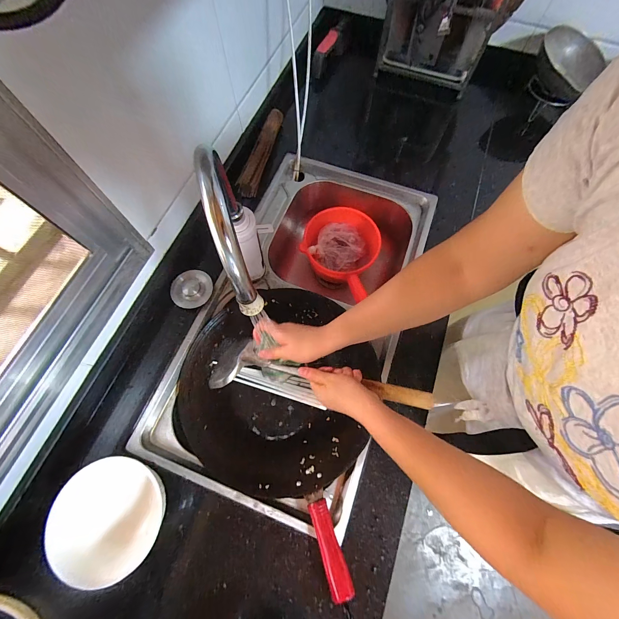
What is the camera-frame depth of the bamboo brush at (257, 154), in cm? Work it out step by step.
Opposite edges: (275, 108), (243, 198)
Real span parallel to the image plane ~ 23.6 cm
Span in the image = sqrt((275 - 243)**2 + (198 - 108)**2) = 96 px
Focal length ~ 290 px
Distance = focal length * real span / span in the image = 290 * 23.6 / 96 = 71.3 cm
